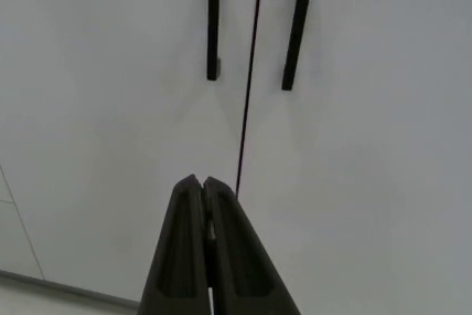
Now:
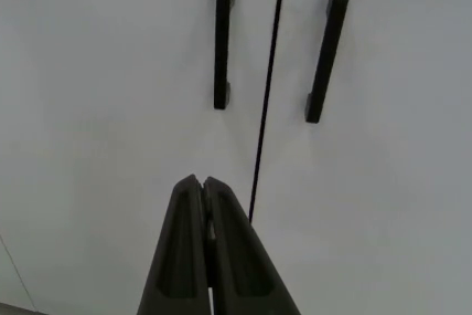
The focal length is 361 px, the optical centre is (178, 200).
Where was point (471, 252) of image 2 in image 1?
[421, 204]
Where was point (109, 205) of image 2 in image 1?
[116, 170]
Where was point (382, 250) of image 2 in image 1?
[349, 205]
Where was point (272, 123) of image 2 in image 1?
[255, 92]
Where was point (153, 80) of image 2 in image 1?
[157, 56]
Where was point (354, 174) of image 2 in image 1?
[323, 135]
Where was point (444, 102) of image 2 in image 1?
[391, 72]
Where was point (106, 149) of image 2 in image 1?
[115, 119]
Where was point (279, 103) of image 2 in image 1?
[260, 74]
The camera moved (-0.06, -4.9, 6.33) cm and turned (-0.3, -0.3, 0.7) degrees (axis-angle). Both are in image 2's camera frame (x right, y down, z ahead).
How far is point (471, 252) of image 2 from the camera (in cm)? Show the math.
Same point in image 1: (421, 204)
Lens distortion: small
Corrected for the turn = (421, 204) rotated by (0.3, 0.3, -0.7) degrees = (424, 199)
Disparity in y = 199 - 252 = -53 px
Pixels from centre = 199 - 200 = -1 px
Depth = (focal length * move down - pixels from centre * move ahead) / disparity = (361 * (-4.9) - (-1) * 6.33) / (-53) = (-1768.9 - (-6.33)) / (-53) = -1762.57 / (-53) = 33.3 cm
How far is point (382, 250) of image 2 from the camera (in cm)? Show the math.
Same point in image 1: (349, 205)
Lens distortion: small
Corrected for the turn = (349, 205) rotated by (0.3, 0.3, -0.7) degrees = (351, 201)
Disparity in y = 201 - 250 = -49 px
Pixels from centre = 201 - 200 = 1 px
Depth = (focal length * move down - pixels from centre * move ahead) / disparity = (361 * (-4.9) - 1 * 6.33) / (-49) = (-1768.9 - 6.33) / (-49) = -1775.23 / (-49) = 36.2 cm
